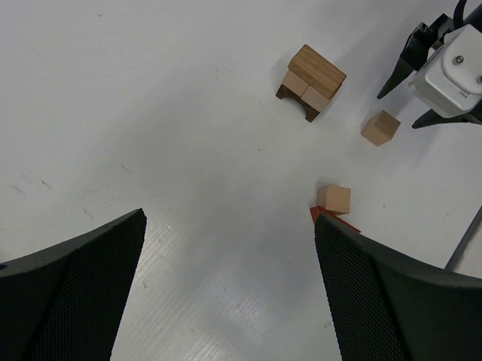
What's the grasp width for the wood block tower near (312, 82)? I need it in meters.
0.06m.
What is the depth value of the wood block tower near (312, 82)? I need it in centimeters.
33cm.
